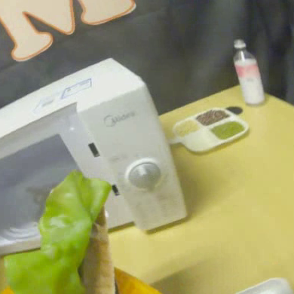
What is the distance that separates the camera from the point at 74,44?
551 mm

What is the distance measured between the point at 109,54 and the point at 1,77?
0.301 metres

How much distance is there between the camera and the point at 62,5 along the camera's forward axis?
1.588 feet

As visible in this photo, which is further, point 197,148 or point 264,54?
point 264,54

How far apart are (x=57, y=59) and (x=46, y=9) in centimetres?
16.1

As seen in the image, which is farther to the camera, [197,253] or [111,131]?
[197,253]

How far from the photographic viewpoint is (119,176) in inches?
11.98

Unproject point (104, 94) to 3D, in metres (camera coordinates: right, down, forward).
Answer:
(-0.044, -0.065, 0.253)

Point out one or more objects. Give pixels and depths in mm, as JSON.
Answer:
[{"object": "divided dish", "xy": [211, 129], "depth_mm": 566}, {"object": "microwave", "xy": [121, 140], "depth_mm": 277}, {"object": "bottle", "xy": [248, 72], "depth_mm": 553}]

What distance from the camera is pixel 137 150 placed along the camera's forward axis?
0.286 m

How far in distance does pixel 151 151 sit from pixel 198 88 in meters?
0.488

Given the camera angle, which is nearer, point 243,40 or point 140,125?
point 140,125

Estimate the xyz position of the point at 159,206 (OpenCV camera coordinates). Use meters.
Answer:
(0.021, 0.096, 0.338)

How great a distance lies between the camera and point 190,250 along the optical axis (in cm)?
31.4

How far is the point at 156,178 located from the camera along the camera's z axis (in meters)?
0.312

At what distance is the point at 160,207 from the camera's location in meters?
0.339

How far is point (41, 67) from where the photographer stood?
1.838 feet

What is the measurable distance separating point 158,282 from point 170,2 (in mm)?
700
